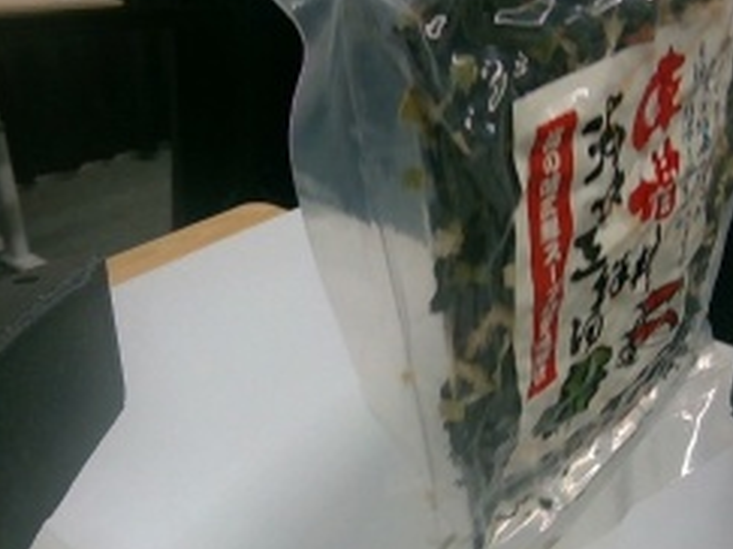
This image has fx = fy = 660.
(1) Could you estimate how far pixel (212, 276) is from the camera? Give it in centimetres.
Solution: 54.7 centimetres
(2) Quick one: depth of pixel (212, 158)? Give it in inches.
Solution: 62.3 inches
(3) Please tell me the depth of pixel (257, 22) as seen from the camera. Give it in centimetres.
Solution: 142.8 centimetres
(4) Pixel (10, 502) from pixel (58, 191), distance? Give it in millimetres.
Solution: 2456 millimetres
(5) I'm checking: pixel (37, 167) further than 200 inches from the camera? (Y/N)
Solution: N
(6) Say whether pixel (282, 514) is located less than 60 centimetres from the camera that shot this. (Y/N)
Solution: Y
